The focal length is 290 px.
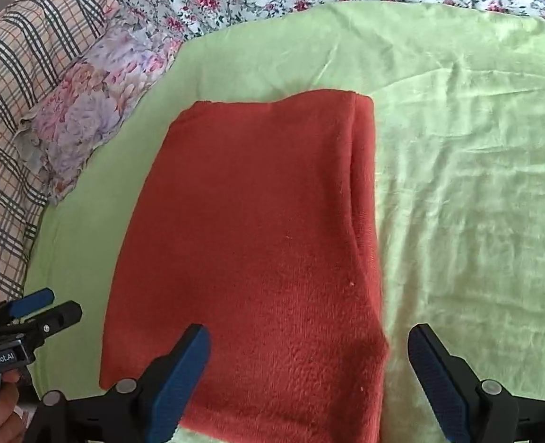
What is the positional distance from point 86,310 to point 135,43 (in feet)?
1.84

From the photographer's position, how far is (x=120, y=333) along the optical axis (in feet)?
0.67

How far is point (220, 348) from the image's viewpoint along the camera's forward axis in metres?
0.16

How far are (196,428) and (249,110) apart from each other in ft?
0.89

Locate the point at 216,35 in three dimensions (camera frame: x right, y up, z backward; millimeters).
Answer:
(-113, 345, -455)

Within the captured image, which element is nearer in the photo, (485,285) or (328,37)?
(485,285)

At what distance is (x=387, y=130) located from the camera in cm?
23.6

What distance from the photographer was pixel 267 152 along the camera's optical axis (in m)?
0.22

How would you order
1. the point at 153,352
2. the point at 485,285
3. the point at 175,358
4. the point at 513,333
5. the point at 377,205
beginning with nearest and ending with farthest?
the point at 175,358, the point at 513,333, the point at 485,285, the point at 153,352, the point at 377,205

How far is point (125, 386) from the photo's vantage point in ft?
0.22

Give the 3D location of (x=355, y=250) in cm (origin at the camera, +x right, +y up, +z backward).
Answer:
(4.5, -1.5, -15.3)

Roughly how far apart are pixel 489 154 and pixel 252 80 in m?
0.29

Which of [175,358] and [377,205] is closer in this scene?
[175,358]

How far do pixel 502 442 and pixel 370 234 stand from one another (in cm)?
13.3

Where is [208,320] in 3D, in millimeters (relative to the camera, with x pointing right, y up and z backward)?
(-42, -61, -173)

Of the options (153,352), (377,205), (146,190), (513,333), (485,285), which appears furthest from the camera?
(146,190)

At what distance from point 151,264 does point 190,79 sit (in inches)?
13.91

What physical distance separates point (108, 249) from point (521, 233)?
1.362 ft

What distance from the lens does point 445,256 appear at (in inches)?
6.41

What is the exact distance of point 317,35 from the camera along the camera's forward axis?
31.5cm

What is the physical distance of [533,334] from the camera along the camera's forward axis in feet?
0.34

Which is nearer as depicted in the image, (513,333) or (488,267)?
(513,333)

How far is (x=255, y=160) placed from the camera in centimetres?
22.4
